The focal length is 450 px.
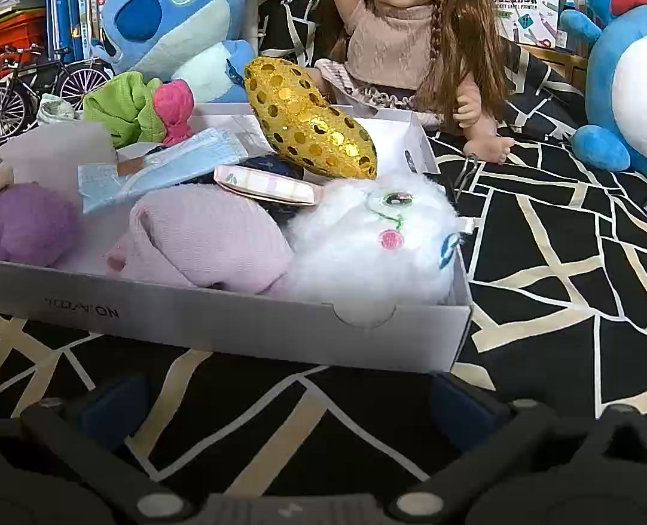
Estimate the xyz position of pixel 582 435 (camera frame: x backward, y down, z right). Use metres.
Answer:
(-0.078, 0.036, 0.056)

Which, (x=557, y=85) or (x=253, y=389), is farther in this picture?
(x=557, y=85)

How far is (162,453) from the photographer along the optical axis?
0.13m

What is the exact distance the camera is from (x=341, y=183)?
7.64 inches

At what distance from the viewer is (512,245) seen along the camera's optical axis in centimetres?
23.9

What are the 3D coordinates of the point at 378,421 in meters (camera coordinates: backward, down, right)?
(-0.146, 0.054, 0.019)

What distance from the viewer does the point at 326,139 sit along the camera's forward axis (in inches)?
7.69

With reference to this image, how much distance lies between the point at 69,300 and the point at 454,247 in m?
0.15

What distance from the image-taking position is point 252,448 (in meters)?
0.13

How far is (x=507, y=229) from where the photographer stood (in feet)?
0.83

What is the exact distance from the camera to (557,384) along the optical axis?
0.16 m

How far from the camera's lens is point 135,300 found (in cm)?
15.5

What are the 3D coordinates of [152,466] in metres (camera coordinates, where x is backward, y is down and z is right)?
(-0.125, 0.066, -0.054)

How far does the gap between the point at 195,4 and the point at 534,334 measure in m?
0.35

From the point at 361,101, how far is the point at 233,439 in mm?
332

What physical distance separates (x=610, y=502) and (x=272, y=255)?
5.77 inches

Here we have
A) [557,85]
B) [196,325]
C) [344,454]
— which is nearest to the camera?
[344,454]

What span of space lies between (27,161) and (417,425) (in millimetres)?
236

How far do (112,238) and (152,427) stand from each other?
0.12m

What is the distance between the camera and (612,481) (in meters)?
0.06

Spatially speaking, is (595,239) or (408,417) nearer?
(408,417)

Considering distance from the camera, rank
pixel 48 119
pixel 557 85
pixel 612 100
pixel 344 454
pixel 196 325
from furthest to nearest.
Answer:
pixel 557 85 > pixel 612 100 > pixel 48 119 > pixel 196 325 > pixel 344 454

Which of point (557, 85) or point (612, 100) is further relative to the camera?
point (557, 85)
